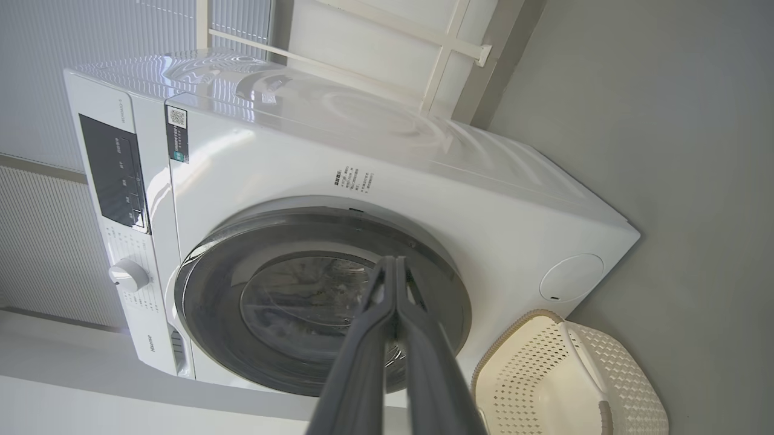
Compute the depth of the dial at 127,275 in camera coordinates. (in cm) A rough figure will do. 43 cm
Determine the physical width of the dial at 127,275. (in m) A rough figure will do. 0.05 m
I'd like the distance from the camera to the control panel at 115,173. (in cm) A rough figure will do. 35 cm
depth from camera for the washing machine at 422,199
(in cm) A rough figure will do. 38 cm
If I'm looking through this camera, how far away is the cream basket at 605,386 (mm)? 333 mm
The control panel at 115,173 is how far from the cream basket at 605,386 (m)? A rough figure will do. 0.64 m
